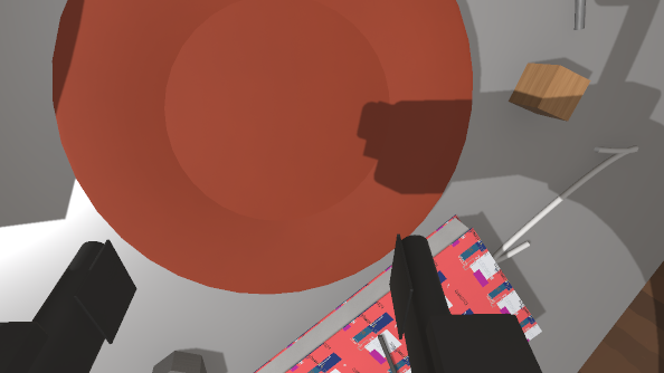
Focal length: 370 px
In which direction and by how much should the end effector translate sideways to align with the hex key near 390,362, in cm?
8.1 centimeters right
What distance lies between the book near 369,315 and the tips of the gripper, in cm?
About 21.1 centimeters
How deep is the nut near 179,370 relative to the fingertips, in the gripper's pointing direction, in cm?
About 6.0 centimeters
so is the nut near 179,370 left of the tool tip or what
Yep
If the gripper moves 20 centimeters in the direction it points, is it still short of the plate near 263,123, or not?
Nope
